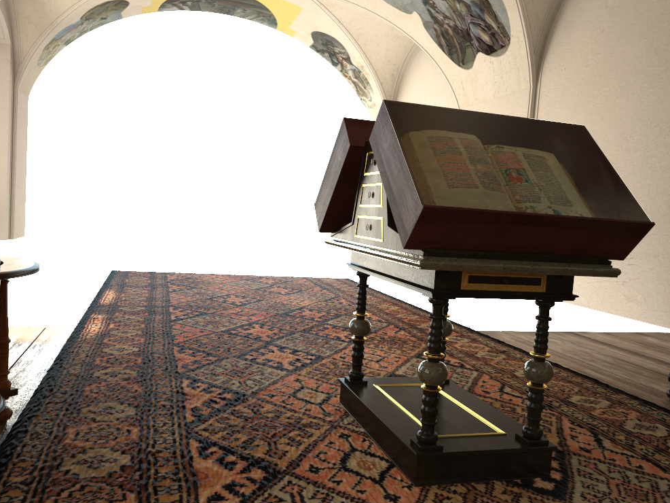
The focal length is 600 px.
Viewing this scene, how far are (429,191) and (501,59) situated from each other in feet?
37.5

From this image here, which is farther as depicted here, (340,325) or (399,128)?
(340,325)

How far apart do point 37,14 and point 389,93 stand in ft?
33.6

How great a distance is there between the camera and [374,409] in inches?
143

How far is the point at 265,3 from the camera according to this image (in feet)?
59.1

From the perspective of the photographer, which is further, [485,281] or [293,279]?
[293,279]

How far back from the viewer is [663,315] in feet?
29.5

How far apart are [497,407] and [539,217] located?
2.12 metres

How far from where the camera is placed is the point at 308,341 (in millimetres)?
6222

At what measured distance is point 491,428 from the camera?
3438 mm

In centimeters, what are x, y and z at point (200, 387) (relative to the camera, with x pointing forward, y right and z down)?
(441, -99, 100)

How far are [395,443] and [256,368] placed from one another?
6.68ft

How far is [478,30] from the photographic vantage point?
1316cm

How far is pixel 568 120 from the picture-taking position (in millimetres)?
11326

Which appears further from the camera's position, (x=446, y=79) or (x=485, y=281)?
(x=446, y=79)

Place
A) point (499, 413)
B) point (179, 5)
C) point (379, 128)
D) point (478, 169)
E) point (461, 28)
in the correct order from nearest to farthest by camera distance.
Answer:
point (478, 169), point (379, 128), point (499, 413), point (461, 28), point (179, 5)

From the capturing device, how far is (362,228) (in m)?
3.63

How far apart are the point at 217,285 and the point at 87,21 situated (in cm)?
1168

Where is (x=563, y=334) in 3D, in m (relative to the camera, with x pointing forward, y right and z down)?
(7.82, 2.97, 1.08)

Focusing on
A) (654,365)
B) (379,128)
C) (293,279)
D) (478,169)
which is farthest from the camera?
(293,279)

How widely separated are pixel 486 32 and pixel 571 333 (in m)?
7.66

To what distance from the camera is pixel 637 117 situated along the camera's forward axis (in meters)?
9.70

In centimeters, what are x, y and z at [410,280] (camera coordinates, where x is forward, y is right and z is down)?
(322, 40, 15)
